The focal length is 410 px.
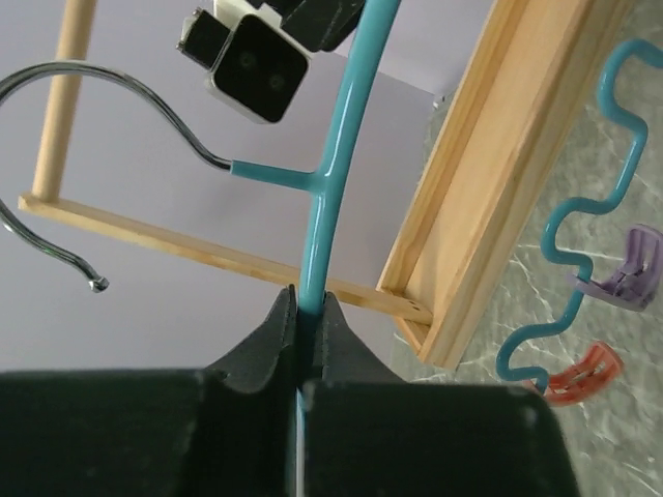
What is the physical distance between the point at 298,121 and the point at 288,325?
0.74 m

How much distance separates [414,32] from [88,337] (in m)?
0.77

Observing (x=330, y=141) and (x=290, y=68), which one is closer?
(x=330, y=141)

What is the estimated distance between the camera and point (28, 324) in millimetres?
587

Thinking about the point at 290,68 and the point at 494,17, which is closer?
the point at 290,68

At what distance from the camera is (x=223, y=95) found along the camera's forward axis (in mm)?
206

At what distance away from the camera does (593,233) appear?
15.47 inches

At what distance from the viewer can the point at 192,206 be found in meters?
0.69

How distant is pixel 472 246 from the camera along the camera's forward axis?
0.49m

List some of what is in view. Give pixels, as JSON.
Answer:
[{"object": "purple clip", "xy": [627, 272]}, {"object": "hanger", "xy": [336, 134]}, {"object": "metal hook", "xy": [105, 74]}]

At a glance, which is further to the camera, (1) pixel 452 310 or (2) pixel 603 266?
(1) pixel 452 310

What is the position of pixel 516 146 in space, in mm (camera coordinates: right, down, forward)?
(213, -120, 461)

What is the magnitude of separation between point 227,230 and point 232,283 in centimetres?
9.3

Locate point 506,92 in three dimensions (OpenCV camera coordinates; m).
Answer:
(0.264, -0.238, 0.603)

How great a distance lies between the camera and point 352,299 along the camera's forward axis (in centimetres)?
59.0

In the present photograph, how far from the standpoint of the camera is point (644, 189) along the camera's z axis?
1.164ft

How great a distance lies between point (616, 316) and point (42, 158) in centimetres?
63.7

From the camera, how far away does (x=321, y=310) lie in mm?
120
